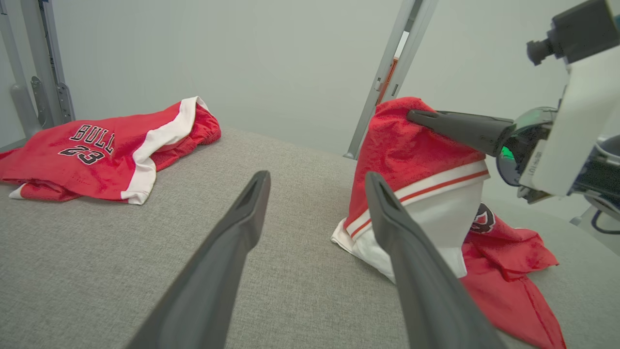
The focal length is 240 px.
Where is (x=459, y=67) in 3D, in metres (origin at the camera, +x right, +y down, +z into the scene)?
(0.429, -0.283, 0.669)

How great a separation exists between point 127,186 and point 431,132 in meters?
0.328

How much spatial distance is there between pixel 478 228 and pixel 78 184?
0.465 m

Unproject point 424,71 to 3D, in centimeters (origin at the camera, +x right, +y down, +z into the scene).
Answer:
(33.1, -27.4, 68.2)

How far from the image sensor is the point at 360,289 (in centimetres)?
23.4

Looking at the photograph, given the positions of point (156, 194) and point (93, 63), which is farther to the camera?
point (93, 63)

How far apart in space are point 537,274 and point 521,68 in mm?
619

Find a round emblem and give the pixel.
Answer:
(481, 218)

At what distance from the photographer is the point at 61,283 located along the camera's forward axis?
0.577ft

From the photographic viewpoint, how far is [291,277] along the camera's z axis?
0.744ft

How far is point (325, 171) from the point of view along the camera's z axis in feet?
1.354

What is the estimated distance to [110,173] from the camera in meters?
0.272

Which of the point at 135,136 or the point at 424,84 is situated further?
the point at 424,84

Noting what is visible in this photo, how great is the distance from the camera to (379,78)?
2.319ft

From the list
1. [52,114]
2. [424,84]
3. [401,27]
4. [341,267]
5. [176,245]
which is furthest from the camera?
[52,114]

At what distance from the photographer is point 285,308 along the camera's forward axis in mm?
203

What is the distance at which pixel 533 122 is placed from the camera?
6.12 inches

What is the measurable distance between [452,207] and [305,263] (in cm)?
15.0
